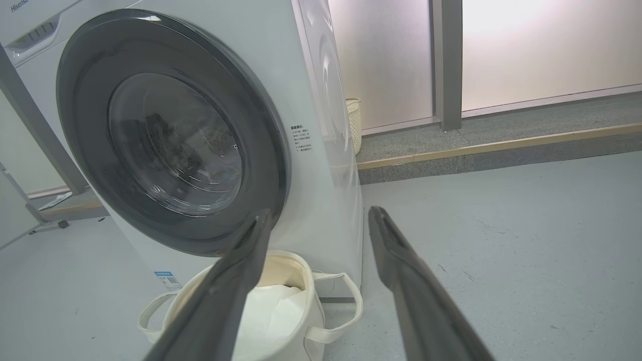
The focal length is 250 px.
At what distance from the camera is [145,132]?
543mm

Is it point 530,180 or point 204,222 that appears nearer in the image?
point 204,222

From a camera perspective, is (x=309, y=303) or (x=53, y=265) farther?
(x=53, y=265)

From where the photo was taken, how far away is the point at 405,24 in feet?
3.661

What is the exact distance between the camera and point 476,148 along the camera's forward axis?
3.346 ft

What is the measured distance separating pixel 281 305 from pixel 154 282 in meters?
0.682

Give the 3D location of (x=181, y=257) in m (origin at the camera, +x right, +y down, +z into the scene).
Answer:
(-0.373, 0.209, 0.674)

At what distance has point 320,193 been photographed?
492 mm

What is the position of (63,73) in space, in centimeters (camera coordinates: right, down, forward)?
(-45.8, -19.5, 42.5)

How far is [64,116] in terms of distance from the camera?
471mm

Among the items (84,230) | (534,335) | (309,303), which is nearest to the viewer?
(309,303)

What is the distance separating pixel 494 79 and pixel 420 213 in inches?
32.47

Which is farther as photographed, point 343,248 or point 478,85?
point 478,85

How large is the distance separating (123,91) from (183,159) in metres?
0.169

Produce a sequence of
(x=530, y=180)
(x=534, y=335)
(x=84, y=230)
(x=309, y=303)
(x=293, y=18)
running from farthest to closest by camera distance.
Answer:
(x=84, y=230), (x=530, y=180), (x=534, y=335), (x=309, y=303), (x=293, y=18)

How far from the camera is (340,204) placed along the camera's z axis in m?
0.518

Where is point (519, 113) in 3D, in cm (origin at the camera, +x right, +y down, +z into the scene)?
(100.9, -34.4, 121.2)

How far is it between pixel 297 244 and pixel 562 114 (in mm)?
1358

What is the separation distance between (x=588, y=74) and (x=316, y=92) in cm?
150.3

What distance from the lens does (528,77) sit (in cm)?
115.4

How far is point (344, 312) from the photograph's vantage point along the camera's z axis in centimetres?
63.4

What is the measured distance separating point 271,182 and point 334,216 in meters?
0.150

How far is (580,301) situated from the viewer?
1.714 ft
